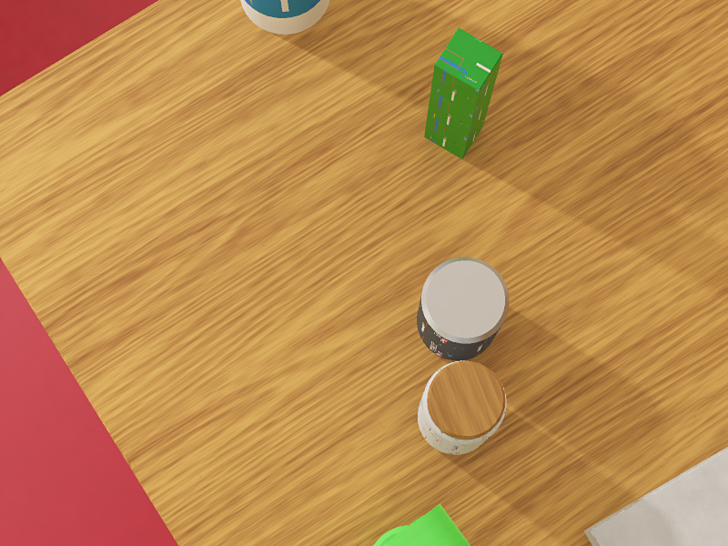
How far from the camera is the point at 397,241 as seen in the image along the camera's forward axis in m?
1.256

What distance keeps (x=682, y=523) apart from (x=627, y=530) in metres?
0.048

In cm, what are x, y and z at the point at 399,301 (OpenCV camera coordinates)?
(3.3, 2.6, 124.4)

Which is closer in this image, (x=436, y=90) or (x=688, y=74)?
(x=436, y=90)

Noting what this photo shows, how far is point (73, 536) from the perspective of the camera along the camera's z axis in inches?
74.83

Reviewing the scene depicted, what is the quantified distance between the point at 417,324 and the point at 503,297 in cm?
12.2

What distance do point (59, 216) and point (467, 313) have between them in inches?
15.80

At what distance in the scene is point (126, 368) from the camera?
1.232 metres

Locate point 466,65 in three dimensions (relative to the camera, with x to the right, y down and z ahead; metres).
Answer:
(0.082, -0.167, 1.087)

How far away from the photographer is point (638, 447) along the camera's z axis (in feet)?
3.993

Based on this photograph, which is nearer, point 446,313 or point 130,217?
point 446,313

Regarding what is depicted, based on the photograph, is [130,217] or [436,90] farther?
[130,217]

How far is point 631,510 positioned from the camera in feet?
3.848

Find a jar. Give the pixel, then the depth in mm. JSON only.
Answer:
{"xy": [461, 407], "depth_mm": 1080}

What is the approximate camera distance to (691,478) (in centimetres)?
117.9

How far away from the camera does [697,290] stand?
124.6 centimetres

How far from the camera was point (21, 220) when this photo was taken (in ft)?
4.134

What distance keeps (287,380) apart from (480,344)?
190mm
